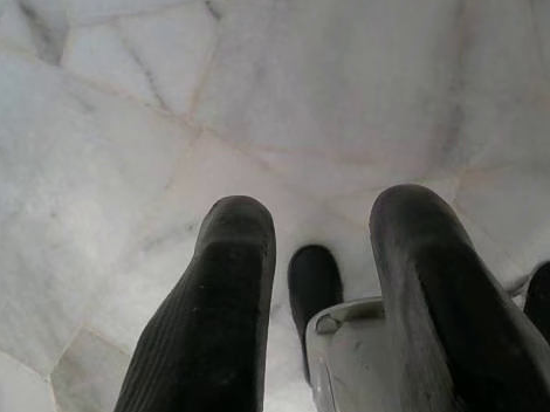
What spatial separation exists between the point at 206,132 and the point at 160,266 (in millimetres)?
193

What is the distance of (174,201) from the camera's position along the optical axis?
0.656 meters

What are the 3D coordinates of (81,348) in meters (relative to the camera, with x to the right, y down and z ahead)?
(-0.268, 0.197, 0.670)

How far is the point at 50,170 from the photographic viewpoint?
0.667m

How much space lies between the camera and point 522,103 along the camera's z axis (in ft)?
2.065

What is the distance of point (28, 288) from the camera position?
673mm

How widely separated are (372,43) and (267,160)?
8.45 inches

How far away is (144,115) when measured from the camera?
65.6 cm

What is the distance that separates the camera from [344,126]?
640mm

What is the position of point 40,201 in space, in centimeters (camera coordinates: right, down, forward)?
(-32.6, -0.6, 66.9)

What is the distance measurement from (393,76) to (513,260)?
298mm

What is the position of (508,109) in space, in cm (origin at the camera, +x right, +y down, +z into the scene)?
(31.8, -13.2, 63.0)

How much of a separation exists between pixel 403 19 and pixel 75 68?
45.6 centimetres

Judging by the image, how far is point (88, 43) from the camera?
658 millimetres

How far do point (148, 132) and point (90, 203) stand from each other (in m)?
0.126

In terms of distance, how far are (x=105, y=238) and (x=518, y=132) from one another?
0.584 m

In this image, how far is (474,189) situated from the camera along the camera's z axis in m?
0.633

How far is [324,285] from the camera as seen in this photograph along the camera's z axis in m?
0.619
